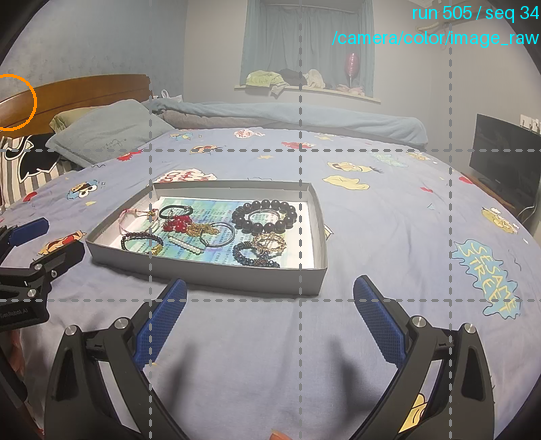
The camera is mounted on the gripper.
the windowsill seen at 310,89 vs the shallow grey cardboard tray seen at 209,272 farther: the windowsill
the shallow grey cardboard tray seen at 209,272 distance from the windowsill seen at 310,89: 2276 millimeters
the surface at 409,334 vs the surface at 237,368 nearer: the surface at 409,334
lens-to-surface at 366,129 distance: 967 millimeters
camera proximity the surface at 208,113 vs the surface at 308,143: the surface at 308,143
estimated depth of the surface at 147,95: 1318 millimeters
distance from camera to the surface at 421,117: 1680 millimeters
